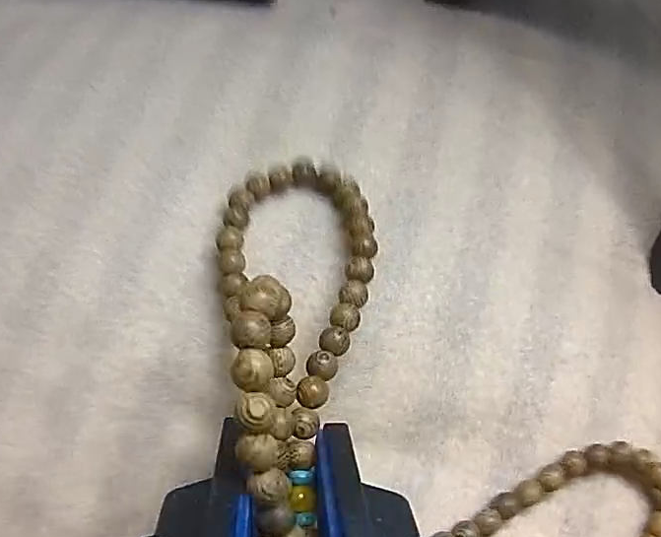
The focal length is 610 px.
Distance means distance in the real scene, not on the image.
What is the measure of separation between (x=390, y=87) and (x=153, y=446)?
0.397 feet

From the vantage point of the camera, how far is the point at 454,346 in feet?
0.48

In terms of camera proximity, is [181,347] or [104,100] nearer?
[181,347]

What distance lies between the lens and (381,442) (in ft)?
0.45

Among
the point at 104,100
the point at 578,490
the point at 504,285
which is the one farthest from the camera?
the point at 104,100

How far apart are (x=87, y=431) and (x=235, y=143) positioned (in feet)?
0.29

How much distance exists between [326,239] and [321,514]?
2.99 inches

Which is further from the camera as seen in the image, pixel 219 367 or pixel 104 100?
pixel 104 100

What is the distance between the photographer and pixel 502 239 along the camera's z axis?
157mm

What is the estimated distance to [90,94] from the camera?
175mm

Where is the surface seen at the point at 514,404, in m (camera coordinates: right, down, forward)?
(0.045, 0.033, 0.140)

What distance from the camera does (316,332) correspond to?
14.6 centimetres

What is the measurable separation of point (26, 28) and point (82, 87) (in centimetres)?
4.4

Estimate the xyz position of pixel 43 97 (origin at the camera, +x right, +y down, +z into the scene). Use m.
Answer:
(-0.092, -0.056, 0.175)

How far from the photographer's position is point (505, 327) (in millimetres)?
148

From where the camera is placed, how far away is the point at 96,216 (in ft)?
0.52

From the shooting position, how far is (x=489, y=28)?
0.19 m

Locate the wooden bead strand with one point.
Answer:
[266,325]
